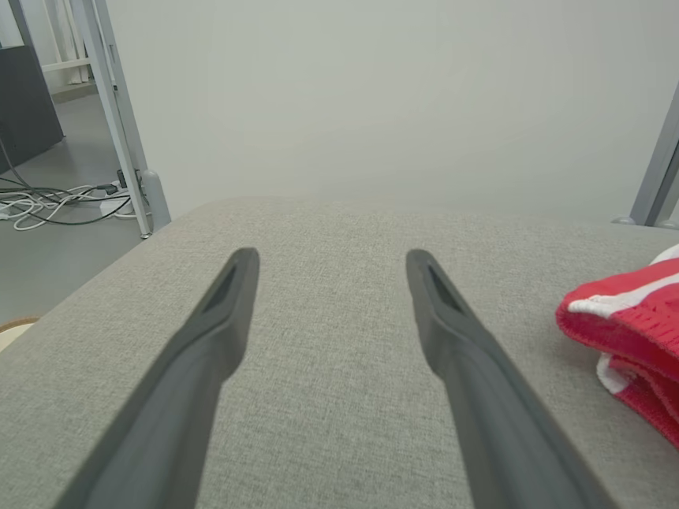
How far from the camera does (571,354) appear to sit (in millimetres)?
234

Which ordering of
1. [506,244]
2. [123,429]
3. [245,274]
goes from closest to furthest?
[123,429] < [245,274] < [506,244]

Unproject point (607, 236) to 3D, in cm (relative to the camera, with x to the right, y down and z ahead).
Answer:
(25.2, -1.7, 35.7)

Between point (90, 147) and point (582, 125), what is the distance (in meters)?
1.907

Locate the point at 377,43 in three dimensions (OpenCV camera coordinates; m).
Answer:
(0.062, -0.341, 0.604)

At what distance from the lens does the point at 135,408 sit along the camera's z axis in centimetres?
6.2

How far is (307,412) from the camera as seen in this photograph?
0.708 ft

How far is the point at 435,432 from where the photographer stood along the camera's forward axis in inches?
7.90

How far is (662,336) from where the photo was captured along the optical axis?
0.169 metres

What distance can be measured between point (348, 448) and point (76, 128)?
7.863 ft

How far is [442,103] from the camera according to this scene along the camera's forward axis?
625 millimetres

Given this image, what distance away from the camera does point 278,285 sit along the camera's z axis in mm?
310

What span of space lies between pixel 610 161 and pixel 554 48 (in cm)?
20.5

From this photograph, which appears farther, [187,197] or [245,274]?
[187,197]

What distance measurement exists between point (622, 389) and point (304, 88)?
63.6 cm

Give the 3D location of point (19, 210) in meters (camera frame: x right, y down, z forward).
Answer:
(-1.047, -0.143, 1.245)

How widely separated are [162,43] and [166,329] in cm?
65.9

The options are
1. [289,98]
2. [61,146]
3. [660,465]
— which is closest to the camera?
[660,465]

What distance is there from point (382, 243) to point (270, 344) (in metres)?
0.149

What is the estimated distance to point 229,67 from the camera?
695 millimetres

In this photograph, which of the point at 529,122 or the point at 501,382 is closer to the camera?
the point at 501,382

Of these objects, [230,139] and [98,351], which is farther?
[230,139]

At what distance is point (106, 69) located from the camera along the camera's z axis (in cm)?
79.1
